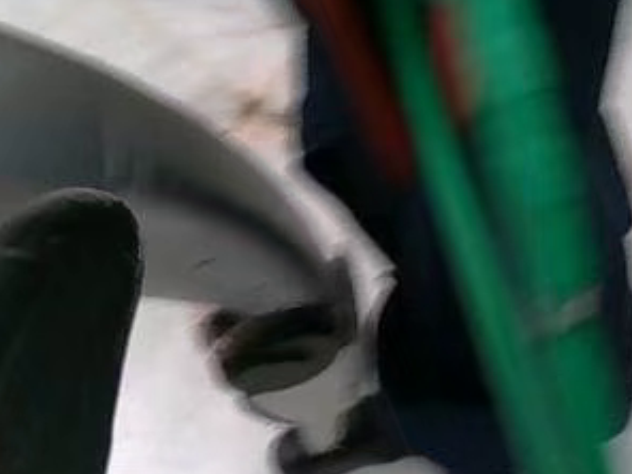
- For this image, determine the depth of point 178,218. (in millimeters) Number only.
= 324
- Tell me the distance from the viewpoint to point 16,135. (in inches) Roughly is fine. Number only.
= 11
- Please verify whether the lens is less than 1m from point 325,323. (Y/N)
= Y
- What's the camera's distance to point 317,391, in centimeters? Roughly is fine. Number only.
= 49
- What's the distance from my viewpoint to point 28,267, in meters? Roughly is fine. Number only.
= 0.07
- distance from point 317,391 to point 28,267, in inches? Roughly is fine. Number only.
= 17
